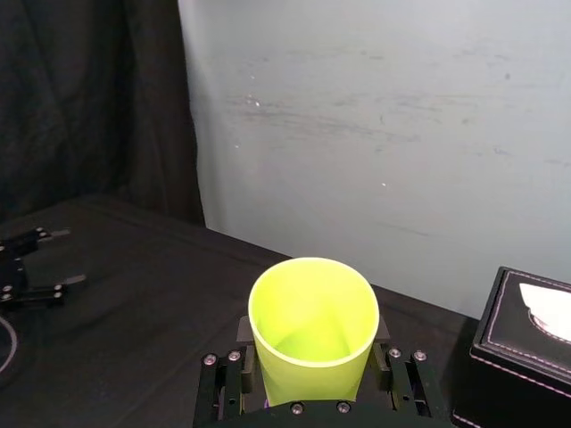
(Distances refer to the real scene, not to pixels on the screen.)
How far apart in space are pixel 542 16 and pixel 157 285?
2.120 feet

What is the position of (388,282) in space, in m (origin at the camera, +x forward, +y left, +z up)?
(0.789, -0.223, -0.141)

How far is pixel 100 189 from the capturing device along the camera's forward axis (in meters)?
0.846

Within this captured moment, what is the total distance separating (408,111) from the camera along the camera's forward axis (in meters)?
0.618

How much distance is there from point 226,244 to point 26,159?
0.467 metres

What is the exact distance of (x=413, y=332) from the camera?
0.406 m

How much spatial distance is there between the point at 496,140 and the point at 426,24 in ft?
0.704

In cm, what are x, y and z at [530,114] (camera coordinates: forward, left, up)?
(51.5, -35.7, 15.6)

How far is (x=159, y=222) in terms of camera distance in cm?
69.3

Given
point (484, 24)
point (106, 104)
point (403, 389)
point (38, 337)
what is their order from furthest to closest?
point (106, 104)
point (484, 24)
point (38, 337)
point (403, 389)

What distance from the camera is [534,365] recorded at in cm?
24.5

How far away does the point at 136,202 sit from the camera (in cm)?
91.4

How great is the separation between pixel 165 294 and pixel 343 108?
47.2 centimetres

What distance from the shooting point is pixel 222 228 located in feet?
3.534

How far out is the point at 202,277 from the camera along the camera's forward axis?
0.522 meters

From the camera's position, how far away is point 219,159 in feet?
3.163

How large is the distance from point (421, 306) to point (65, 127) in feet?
2.519

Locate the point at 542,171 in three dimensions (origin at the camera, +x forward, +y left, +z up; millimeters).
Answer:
(534, -388, 74)

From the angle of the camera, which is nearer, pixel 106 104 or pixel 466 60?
pixel 466 60

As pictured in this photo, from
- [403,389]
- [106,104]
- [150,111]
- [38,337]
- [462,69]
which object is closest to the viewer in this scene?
[403,389]

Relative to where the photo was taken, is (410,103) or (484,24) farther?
(410,103)

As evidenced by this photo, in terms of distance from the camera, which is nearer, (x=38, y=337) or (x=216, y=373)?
(x=216, y=373)

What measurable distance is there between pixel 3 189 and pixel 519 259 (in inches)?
38.74
